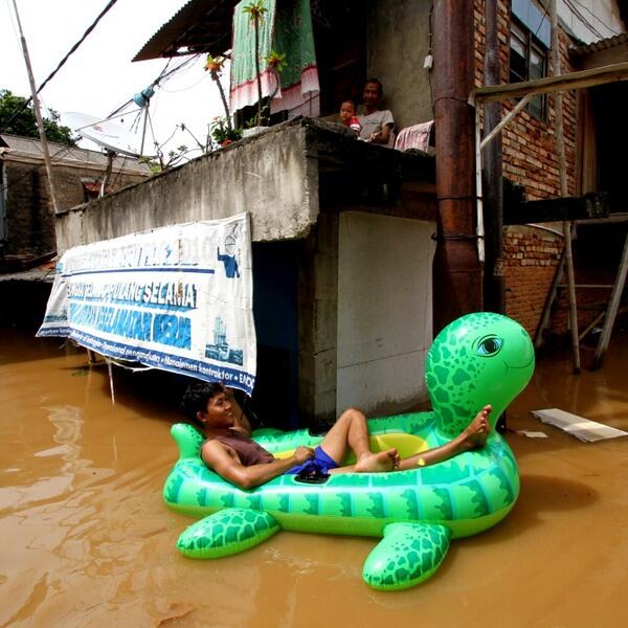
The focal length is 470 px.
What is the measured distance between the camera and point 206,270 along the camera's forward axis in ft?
15.3

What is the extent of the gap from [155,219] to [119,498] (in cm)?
337

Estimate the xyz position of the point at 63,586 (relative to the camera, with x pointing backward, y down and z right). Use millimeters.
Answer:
(-2820, 1633, -1501)

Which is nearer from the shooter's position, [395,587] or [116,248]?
[395,587]

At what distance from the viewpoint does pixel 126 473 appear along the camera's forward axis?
4504 millimetres

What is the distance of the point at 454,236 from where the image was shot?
4055 mm

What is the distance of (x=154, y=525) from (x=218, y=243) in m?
2.50

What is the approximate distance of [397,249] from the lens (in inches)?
220

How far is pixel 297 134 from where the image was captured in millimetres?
3713

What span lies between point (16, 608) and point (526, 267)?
793 centimetres

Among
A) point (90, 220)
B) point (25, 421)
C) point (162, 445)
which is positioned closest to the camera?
point (162, 445)

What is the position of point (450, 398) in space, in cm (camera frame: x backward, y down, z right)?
(-333, 60, 97)

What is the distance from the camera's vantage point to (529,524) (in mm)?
3311

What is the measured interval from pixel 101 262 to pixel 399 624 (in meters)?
6.40

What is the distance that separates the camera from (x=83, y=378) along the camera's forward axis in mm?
8508

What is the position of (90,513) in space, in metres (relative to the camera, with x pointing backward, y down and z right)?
(-3.75, 1.59, -1.78)

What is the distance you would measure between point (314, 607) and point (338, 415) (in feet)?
7.95

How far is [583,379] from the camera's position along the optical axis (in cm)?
715

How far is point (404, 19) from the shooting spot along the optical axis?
595 centimetres

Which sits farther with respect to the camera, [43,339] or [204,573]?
[43,339]

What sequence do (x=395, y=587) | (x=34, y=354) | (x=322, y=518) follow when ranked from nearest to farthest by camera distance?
(x=395, y=587)
(x=322, y=518)
(x=34, y=354)

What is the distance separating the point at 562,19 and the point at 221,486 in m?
9.55

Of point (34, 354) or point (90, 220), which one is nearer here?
point (90, 220)
